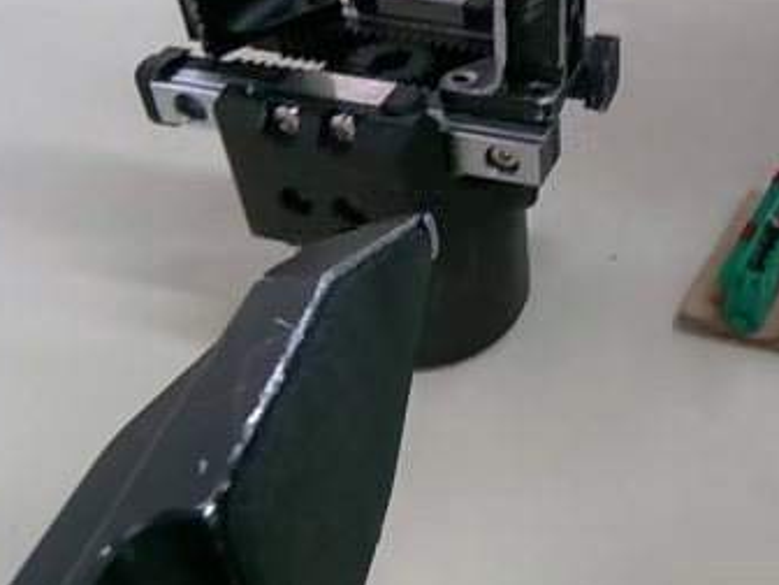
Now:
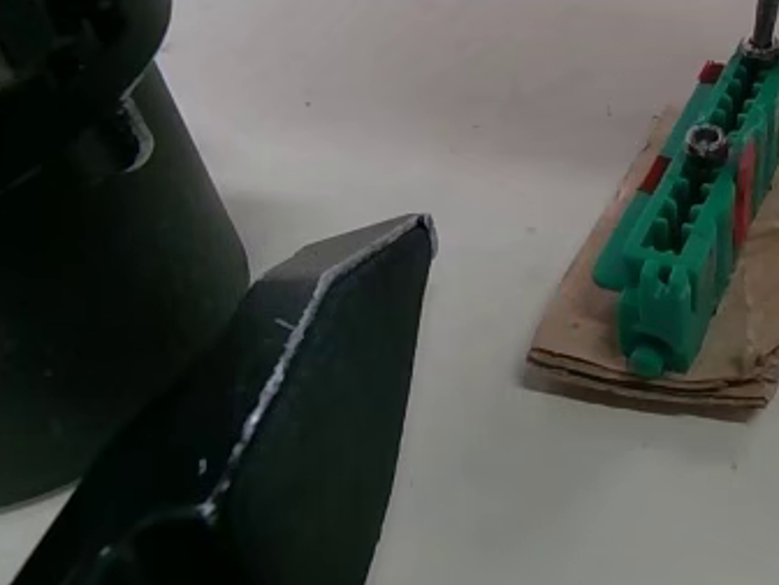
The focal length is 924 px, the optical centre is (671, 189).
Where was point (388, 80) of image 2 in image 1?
[577, 172]
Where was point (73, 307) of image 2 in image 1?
[494, 273]
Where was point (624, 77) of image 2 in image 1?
[714, 179]
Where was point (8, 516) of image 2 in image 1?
[435, 376]
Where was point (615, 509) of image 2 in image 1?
[727, 389]
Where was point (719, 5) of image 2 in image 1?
[767, 138]
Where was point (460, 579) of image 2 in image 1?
[657, 412]
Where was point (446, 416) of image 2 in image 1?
[639, 345]
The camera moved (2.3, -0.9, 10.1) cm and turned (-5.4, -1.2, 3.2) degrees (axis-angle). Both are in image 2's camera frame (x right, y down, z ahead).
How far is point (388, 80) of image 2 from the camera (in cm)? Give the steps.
Match in image 1: (577, 172)
Lens distortion: small
Corrected for the turn = (577, 172) rotated by (5.4, 1.2, -3.2) degrees = (593, 89)
Shift in x = 593 - 388 = 205 px
Pixels from centre = 593 - 671 = -78 px
Depth = (focal length * move right - pixels from centre * move ahead) / shift = (924 * 2.3 - (-78) * 10.1) / 205 = (2125.2 - (-787.8)) / 205 = 2913 / 205 = 14.2 cm
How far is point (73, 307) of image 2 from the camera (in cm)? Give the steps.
Match in image 1: (494, 273)
Lens distortion: too large to triangulate
Estimated depth ~ 8.1 cm
